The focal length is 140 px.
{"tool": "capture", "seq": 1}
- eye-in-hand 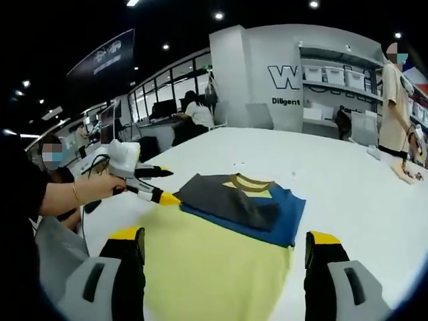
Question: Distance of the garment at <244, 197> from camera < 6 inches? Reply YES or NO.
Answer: NO

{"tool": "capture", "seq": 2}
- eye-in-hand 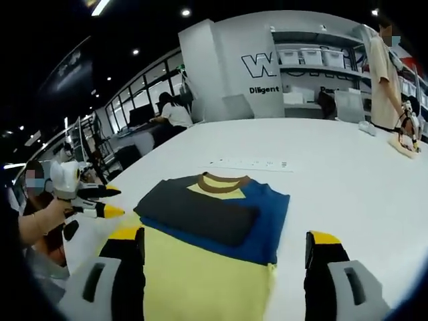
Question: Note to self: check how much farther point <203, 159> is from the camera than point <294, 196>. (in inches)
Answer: Roughly 9.4 inches

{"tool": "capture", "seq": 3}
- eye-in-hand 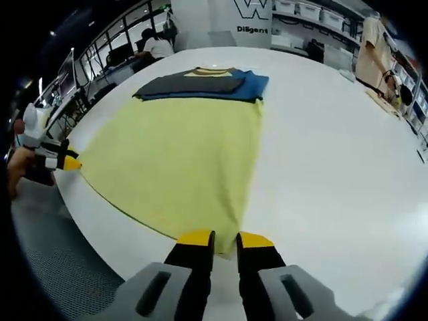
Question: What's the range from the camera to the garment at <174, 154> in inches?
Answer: Roughly 6.9 inches

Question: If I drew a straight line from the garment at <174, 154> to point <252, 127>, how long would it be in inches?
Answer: Roughly 4.5 inches

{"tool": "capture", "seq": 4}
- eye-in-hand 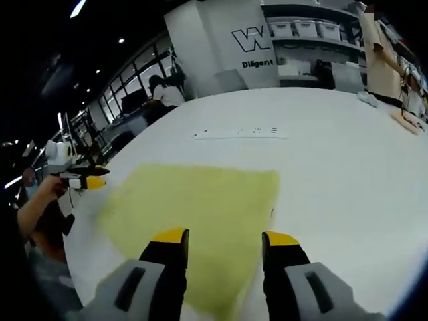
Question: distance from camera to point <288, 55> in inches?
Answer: Roughly 59.7 inches

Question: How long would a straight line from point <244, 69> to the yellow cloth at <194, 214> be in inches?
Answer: Roughly 99.1 inches

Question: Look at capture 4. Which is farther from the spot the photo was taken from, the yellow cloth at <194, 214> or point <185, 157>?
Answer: Point <185, 157>

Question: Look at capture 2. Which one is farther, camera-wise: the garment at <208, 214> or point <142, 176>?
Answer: Point <142, 176>

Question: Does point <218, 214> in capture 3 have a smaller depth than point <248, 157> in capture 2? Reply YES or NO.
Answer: YES

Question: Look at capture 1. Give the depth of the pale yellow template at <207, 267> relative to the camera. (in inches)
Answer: Roughly 8.1 inches

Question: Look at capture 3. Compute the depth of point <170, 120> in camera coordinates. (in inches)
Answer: Roughly 8.6 inches

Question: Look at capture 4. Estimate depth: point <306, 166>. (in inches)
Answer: Roughly 8.4 inches

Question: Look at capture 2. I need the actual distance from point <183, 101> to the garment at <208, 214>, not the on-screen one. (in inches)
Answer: Roughly 95.1 inches

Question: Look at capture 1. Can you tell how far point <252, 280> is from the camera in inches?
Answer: Roughly 6.9 inches

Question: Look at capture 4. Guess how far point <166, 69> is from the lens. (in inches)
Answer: Roughly 106.8 inches

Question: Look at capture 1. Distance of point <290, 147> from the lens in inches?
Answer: Roughly 25.6 inches

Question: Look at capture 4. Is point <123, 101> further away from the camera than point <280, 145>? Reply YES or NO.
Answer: YES

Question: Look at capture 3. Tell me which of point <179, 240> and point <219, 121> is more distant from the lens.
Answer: Point <219, 121>

